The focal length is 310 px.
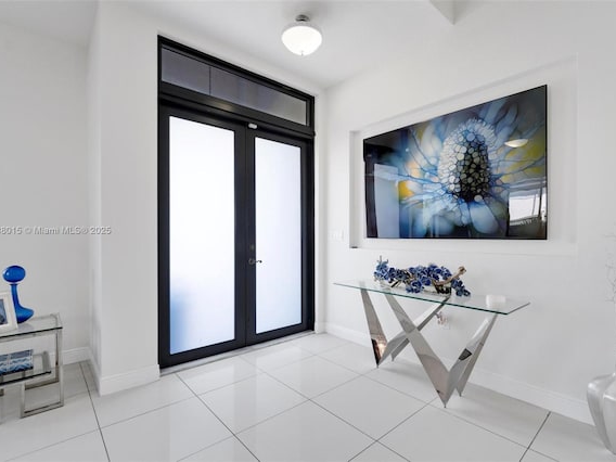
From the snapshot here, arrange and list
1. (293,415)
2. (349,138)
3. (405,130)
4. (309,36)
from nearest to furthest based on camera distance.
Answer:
(293,415) < (309,36) < (405,130) < (349,138)

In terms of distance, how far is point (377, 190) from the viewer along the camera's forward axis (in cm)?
339

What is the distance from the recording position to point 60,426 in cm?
207

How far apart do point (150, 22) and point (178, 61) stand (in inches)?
14.3

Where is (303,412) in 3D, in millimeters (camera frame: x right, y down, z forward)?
(-30, 1283, 2190)

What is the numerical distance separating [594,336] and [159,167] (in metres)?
3.59

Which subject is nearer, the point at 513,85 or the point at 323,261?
the point at 513,85

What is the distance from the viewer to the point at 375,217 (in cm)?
343

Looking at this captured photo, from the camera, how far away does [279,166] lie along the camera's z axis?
12.2ft

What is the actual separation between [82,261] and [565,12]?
182 inches

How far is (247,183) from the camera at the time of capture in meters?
3.43

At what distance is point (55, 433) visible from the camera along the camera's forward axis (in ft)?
6.58

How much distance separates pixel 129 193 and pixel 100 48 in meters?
1.14

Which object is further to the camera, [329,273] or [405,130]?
[329,273]

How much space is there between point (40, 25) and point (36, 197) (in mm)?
1561

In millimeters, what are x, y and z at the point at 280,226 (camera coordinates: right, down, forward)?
(-324, -59, 3731)

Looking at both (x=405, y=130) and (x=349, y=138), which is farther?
(x=349, y=138)

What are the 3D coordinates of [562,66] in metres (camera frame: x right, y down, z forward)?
(1.83, -1.18, 2.16)

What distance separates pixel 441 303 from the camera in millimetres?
2179

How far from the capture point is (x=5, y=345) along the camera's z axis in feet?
9.51

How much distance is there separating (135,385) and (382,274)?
227 centimetres

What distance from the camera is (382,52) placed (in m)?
3.14

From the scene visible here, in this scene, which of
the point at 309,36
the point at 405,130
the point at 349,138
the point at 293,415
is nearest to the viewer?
the point at 293,415
